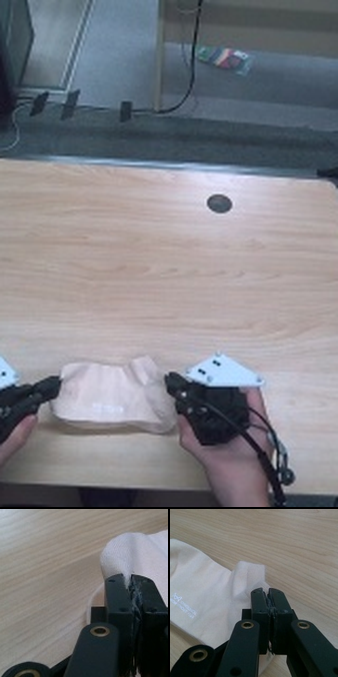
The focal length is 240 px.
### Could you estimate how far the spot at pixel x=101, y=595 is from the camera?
About 164 millimeters

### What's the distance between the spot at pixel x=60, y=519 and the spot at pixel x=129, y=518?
About 64 millimeters

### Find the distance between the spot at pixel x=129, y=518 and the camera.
About 214 millimeters

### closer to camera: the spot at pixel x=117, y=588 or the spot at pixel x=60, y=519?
The spot at pixel x=117, y=588

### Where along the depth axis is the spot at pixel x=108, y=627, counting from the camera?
About 76 millimeters

